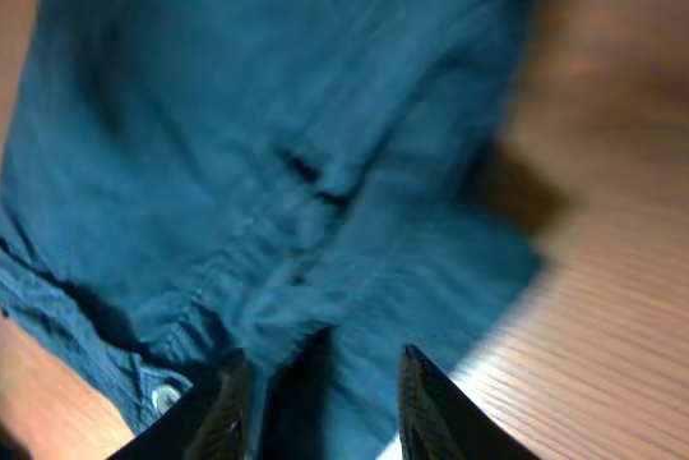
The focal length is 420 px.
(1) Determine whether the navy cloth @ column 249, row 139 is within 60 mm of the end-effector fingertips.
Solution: No
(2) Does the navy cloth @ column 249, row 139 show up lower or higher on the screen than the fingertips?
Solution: Higher
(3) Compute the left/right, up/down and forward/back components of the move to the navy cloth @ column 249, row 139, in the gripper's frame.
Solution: 34 mm to the left; 29 mm up; 119 mm forward
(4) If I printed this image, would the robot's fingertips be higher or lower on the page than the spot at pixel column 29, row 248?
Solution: Lower
